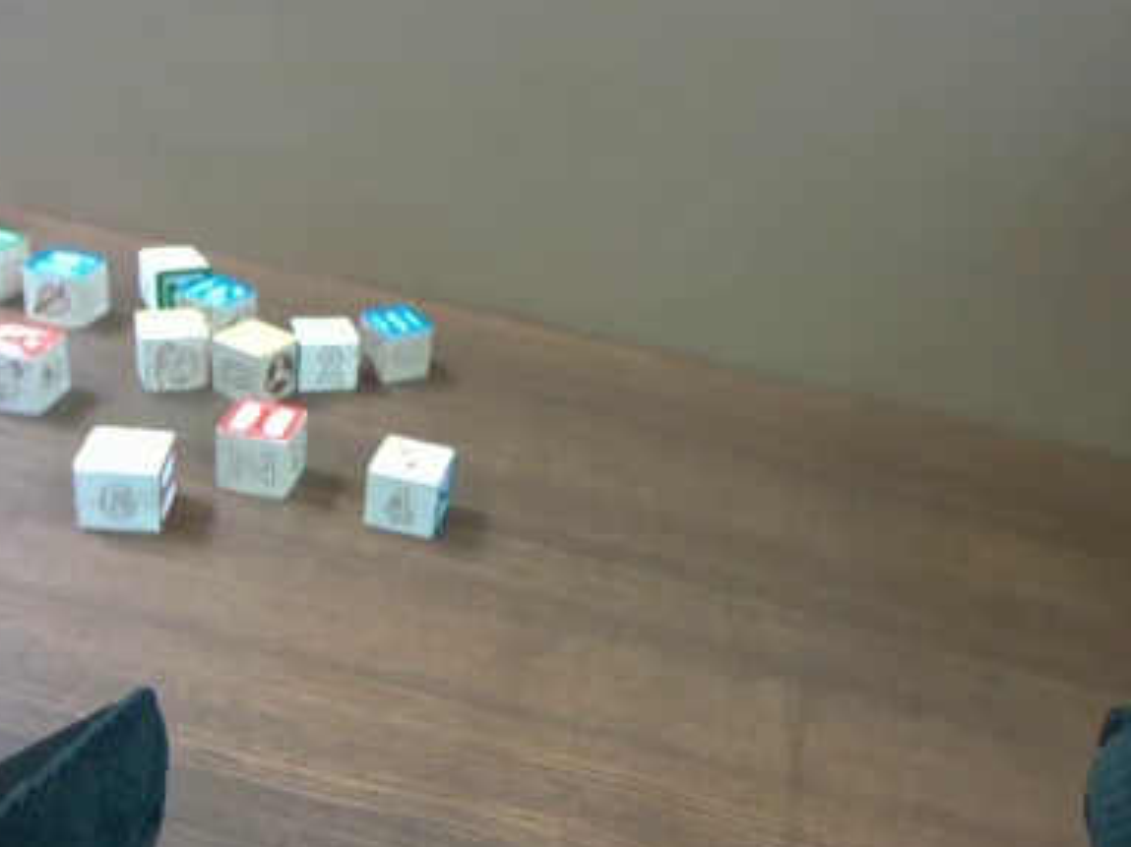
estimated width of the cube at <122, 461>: 3.5 centimetres
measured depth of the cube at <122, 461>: 36.4 centimetres
